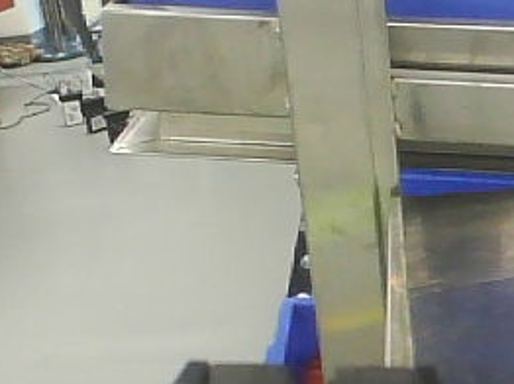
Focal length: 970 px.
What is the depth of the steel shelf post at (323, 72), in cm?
59.2
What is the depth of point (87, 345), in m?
2.021
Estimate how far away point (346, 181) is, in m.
0.614
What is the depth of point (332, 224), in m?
0.625
